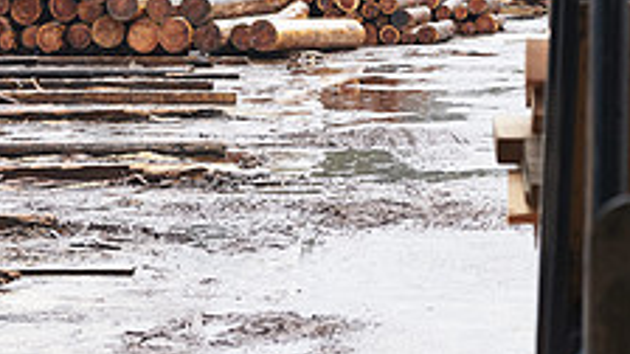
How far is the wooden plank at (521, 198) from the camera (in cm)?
448.2
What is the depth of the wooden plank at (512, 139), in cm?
442.2
